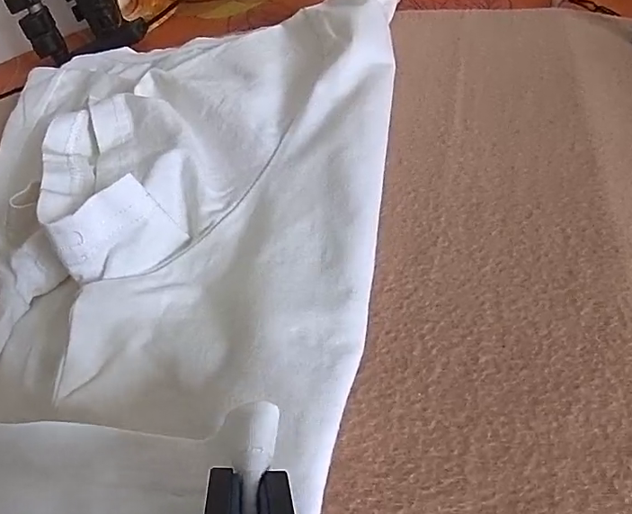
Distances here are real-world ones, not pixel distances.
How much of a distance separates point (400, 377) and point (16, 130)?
269 mm

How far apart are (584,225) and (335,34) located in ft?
0.477

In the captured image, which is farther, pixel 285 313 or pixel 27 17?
pixel 27 17

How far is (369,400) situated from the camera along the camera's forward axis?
6.07 inches

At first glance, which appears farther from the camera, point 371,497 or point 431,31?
point 431,31

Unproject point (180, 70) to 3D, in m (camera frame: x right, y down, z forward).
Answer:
(-0.068, -0.100, 0.276)

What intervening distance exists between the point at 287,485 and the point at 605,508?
85 millimetres

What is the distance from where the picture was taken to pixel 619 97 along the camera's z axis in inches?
8.56

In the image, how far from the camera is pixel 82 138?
24.4 centimetres

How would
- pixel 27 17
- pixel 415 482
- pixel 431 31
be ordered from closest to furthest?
pixel 415 482 → pixel 431 31 → pixel 27 17

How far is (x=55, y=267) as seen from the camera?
200mm

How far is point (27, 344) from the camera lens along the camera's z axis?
0.602ft

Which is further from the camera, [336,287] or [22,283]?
[22,283]

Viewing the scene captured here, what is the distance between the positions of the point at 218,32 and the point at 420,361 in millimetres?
267

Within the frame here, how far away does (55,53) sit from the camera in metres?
0.382

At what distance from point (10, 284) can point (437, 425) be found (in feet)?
0.557

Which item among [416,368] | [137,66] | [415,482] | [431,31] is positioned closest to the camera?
[415,482]

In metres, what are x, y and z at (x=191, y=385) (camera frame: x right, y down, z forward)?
(-0.036, 0.037, 0.156)

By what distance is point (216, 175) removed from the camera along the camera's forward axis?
0.712 feet

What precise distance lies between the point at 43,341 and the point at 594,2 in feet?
1.129

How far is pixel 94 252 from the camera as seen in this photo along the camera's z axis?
0.184 m

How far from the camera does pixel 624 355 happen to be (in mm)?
145

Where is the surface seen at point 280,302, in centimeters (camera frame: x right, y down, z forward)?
(-1.1, 1.4, 16.7)
